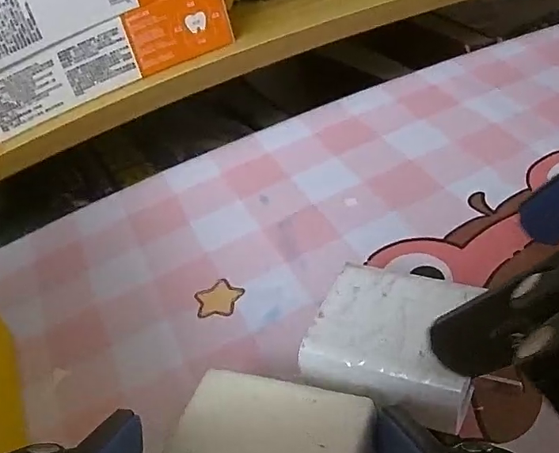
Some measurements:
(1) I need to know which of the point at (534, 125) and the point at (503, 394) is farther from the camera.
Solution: the point at (534, 125)
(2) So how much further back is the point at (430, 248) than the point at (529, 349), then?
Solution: 14.1cm
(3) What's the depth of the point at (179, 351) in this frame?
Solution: 21.4cm
